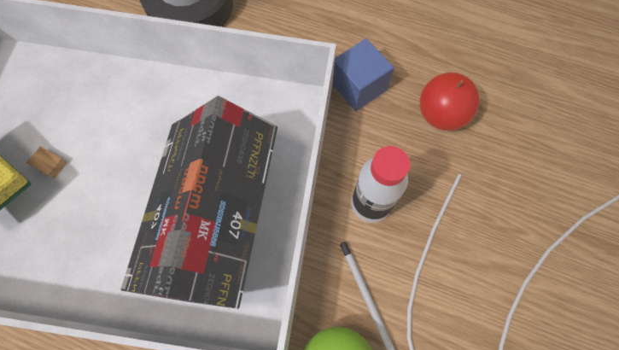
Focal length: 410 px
Operator: Compare the bottle @ (381, 184) with the cube @ (361, 74): which one is closer to the camera?
Robot: the bottle
Operator: How much distance lies between the cube @ (361, 74) and the pen @ (371, 307), point to point?
Robot: roughly 23.6 cm
Operator: I'd like the distance from the camera to the pen @ (371, 307).
Robot: roughly 38.7 cm
Operator: How far off is pixel (46, 317) from whoever took this picture?
Robot: roughly 38.4 cm
Operator: Say how far the block @ (47, 162) is from the bottle @ (381, 184).
Robot: roughly 34.2 cm
Operator: Has the block @ (47, 162) got more than 80 cm of space between it and the camera? Write 1 for yes and 0 for no.
Robot: 0
Operator: closer one? pixel (89, 0) / pixel (78, 213)
Robot: pixel (78, 213)
Operator: Tell which is farther away: pixel (363, 257) or pixel (162, 72).
Robot: pixel (162, 72)
